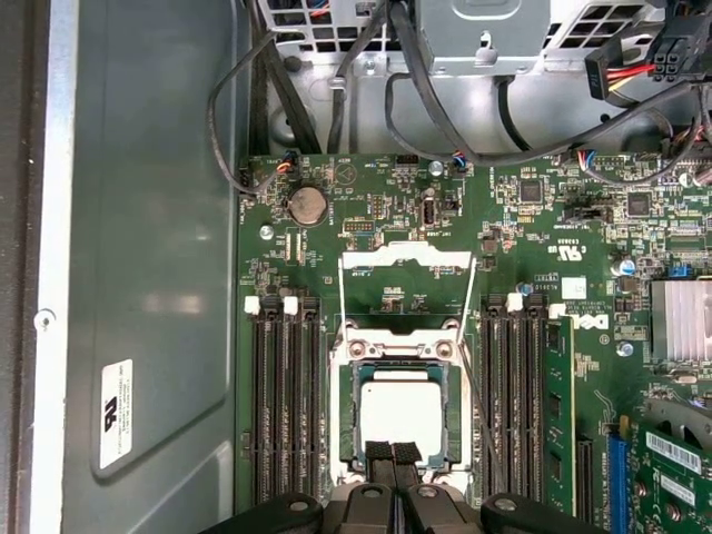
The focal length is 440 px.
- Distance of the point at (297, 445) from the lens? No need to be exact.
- 24cm.
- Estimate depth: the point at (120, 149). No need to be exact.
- 14cm.
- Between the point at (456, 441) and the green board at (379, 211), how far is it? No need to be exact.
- 13cm.
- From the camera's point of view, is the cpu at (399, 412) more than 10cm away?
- Yes.
